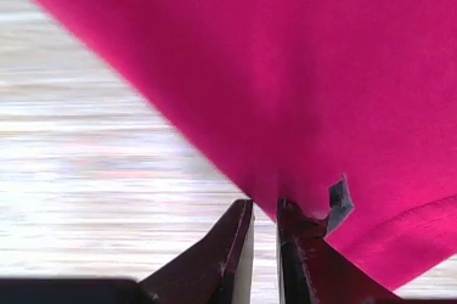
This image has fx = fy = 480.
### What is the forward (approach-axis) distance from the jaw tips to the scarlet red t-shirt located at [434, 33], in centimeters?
About 1.4 cm along the axis.

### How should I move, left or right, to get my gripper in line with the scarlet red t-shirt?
My answer: right.

